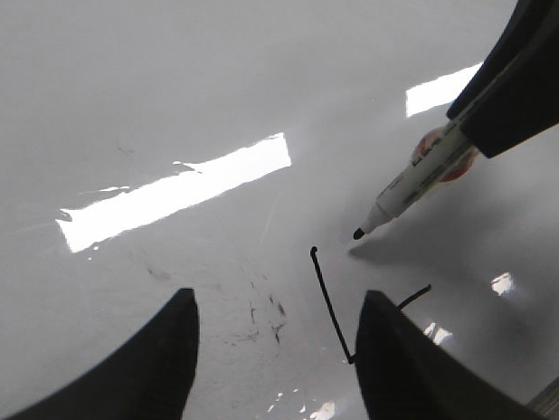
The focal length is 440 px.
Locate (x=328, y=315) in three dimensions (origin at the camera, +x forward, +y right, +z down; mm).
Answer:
(236, 26, 55)

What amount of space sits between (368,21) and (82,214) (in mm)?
261

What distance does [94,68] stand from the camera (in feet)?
0.854

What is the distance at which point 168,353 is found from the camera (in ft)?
0.286

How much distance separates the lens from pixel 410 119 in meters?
0.316

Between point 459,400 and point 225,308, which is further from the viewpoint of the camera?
point 225,308

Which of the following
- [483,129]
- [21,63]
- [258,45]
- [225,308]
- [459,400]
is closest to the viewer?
[459,400]

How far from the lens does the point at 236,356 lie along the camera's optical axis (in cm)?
21.5

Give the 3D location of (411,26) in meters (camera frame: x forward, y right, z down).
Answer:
(0.365, 0.108, -0.151)

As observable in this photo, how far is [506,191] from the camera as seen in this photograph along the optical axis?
312mm

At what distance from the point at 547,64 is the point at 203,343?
19.2cm

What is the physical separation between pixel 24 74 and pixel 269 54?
14.9cm

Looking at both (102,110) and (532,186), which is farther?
(532,186)

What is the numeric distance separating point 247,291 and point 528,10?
18.6 cm

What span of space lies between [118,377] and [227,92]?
9.06 inches

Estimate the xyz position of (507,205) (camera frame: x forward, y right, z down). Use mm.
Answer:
(307, 156, -4)

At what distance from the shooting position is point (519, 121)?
19.4 centimetres

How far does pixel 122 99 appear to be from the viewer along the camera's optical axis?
25.7cm

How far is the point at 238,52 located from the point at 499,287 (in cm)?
22.3

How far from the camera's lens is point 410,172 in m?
0.221

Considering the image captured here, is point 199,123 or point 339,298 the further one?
point 199,123

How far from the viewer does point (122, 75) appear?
0.865 ft

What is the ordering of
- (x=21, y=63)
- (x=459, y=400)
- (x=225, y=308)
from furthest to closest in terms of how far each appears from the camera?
(x=21, y=63) → (x=225, y=308) → (x=459, y=400)
